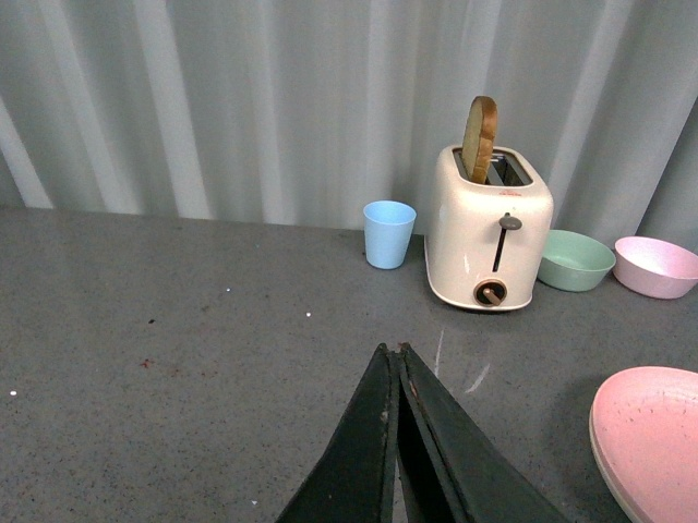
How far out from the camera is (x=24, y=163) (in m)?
0.753

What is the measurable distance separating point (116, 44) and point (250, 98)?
0.717ft

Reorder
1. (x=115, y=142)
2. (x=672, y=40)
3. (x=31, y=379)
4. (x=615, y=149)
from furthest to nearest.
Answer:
1. (x=115, y=142)
2. (x=615, y=149)
3. (x=672, y=40)
4. (x=31, y=379)

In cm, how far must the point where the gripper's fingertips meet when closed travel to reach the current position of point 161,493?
34.2

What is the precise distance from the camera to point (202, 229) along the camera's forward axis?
76.5cm

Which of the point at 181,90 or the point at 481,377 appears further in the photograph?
the point at 181,90

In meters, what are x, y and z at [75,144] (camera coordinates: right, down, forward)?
(-0.474, -0.215, 0.749)

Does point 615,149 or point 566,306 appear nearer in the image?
point 566,306

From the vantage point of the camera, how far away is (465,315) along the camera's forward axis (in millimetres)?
567

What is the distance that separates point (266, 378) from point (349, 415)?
410 millimetres

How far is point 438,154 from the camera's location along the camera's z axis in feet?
2.290

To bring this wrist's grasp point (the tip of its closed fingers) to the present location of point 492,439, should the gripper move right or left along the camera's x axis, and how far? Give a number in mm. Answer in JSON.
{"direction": "right", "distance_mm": 125}

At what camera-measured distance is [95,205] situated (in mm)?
821

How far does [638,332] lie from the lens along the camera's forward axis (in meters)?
0.546

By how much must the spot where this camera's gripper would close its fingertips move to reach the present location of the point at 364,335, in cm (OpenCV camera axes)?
(1.1, 6.0, 42.6)

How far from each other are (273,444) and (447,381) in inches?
7.58

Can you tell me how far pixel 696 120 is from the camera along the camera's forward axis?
61.4 centimetres

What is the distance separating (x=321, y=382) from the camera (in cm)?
46.0

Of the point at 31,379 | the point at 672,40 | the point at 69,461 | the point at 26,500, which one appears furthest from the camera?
the point at 672,40

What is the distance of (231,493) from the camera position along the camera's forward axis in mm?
355

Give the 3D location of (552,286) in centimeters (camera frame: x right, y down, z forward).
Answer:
(29.8, 2.6, 63.4)

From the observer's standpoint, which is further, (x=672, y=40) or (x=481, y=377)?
(x=672, y=40)

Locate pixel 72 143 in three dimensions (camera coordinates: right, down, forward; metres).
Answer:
(-0.481, -0.217, 0.750)

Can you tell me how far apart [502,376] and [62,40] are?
0.748m

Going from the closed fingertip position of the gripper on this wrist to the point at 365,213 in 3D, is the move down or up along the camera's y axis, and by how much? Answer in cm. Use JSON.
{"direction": "up", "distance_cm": 10.2}

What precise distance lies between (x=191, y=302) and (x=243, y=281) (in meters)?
0.080

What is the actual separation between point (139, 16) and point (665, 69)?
2.369 ft
